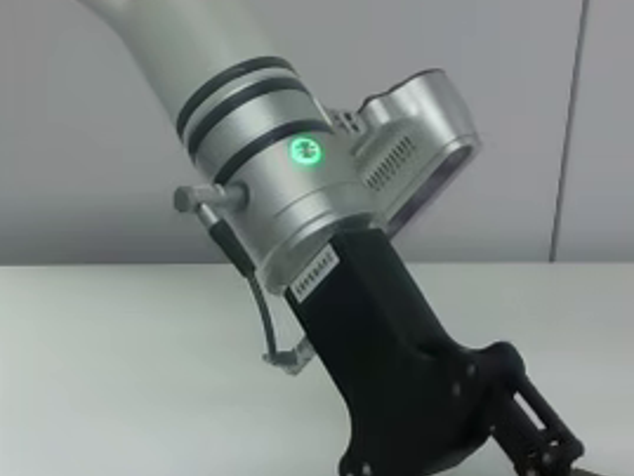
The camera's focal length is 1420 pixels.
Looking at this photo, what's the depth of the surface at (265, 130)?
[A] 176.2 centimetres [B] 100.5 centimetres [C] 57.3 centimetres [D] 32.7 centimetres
C
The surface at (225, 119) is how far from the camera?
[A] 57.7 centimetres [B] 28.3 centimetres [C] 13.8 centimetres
A
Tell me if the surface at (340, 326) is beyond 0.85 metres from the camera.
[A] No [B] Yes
A
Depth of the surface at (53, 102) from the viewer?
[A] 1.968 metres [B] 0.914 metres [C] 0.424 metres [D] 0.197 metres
B
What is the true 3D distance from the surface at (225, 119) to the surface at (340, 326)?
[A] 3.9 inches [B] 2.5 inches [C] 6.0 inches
A
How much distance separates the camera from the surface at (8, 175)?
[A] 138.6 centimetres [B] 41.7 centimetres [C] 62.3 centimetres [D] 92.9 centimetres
D
